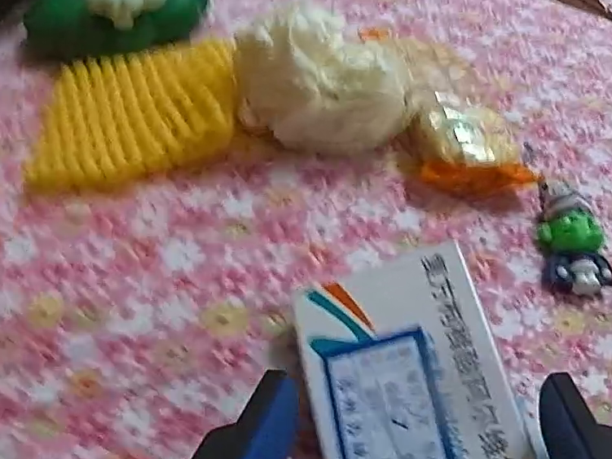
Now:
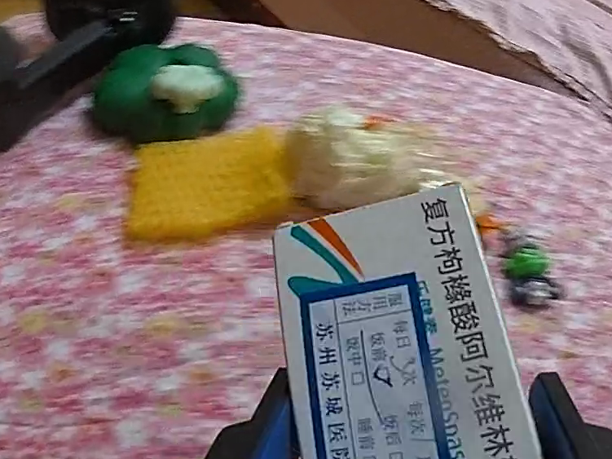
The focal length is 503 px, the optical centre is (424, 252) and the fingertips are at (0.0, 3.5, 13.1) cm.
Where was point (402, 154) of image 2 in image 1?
[405, 74]
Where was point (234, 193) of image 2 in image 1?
[160, 126]
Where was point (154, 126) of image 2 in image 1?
[89, 48]
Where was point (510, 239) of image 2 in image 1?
[554, 198]
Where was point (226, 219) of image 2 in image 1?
[145, 162]
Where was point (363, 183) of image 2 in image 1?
[341, 109]
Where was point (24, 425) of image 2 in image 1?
out of view
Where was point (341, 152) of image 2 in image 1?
[307, 65]
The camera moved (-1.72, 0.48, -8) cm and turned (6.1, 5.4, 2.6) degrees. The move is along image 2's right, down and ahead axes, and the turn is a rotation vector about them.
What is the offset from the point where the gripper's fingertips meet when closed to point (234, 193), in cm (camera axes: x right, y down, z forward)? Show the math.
In image 1: (160, 126)
Lens distortion: too large to triangulate
Depth ≈ 23.1 cm
Right of the camera ≈ -9.3 cm
Down from the camera ≈ -2.9 cm
Offset = (right, down, depth) - fingertips = (-9.3, -2.9, 23.1) - (0.0, 3.5, 13.1) = (-9.3, -6.4, 10.0) cm
Between the fingers? no
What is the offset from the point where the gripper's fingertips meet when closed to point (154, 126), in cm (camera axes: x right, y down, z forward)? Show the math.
In image 1: (89, 48)
Lens distortion: too large to triangulate
Depth ≈ 23.9 cm
Right of the camera ≈ -14.7 cm
Down from the camera ≈ -6.8 cm
Offset = (right, down, depth) - fingertips = (-14.7, -6.8, 23.9) - (0.0, 3.5, 13.1) = (-14.7, -10.3, 10.8) cm
Between the fingers? no
